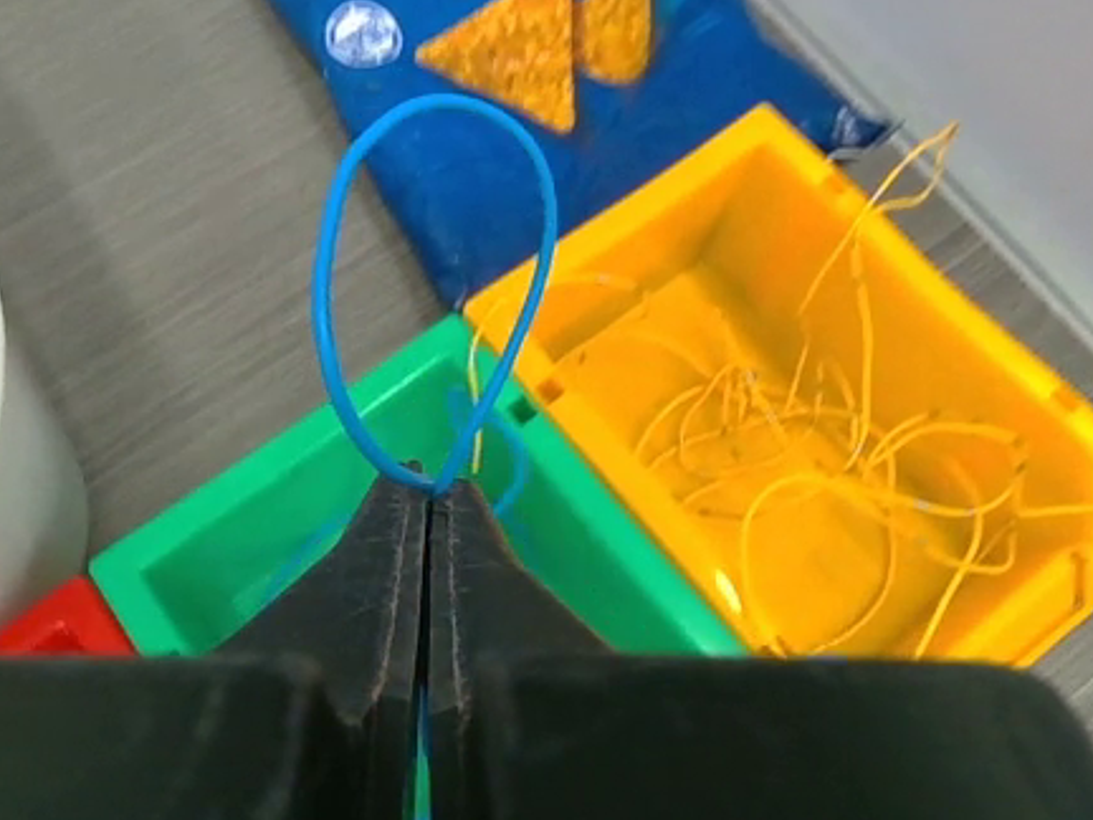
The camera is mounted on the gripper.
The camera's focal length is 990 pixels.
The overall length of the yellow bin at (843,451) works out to 7.1 in.
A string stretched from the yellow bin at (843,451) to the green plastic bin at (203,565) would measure 8.5 in.
